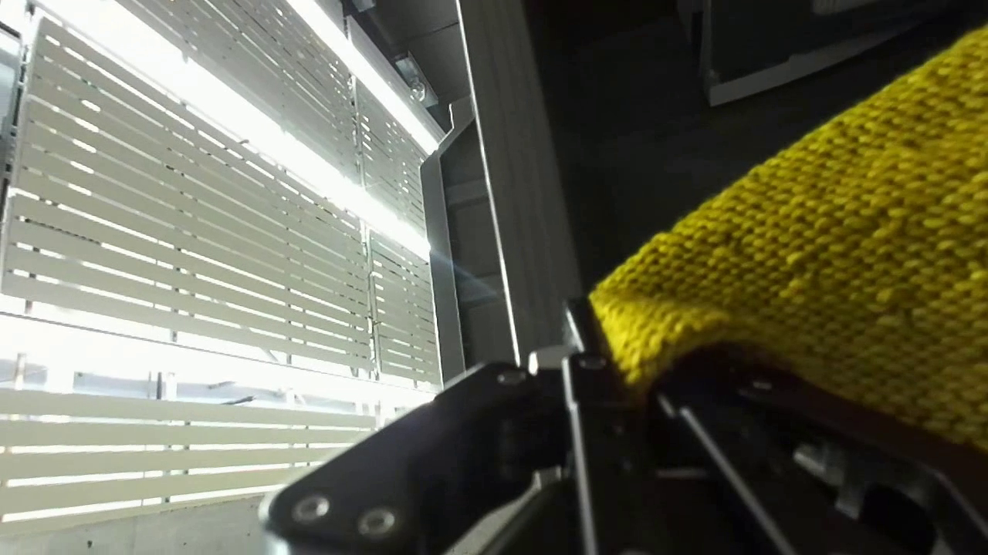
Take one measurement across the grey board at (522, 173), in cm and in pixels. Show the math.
True size: about 2.5 cm
Edge pixels: (486, 180), (558, 168)
Apparent size = sqrt((558 - 486)^2 + (180 - 168)^2) = 73 px
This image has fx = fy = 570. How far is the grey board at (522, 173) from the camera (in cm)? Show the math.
Distance = focal length * true size / apparent size = 570 * 2.5 / 73 = 19.5 cm
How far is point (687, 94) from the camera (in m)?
0.544
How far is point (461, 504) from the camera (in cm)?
10.7
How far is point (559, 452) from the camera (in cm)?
12.5
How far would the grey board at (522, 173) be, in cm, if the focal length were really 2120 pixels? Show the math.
Distance = focal length * true size / apparent size = 2120 * 2.5 / 73 = 72.6 cm
